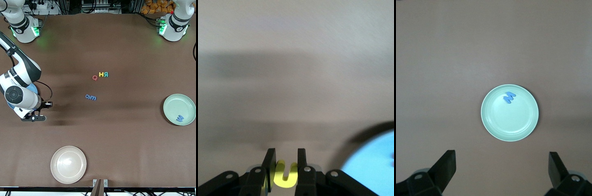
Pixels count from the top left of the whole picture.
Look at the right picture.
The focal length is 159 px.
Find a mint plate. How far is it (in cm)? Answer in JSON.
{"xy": [510, 112], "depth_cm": 56.3}
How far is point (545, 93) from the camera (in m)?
0.55
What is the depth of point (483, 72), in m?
0.57
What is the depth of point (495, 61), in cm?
55.8
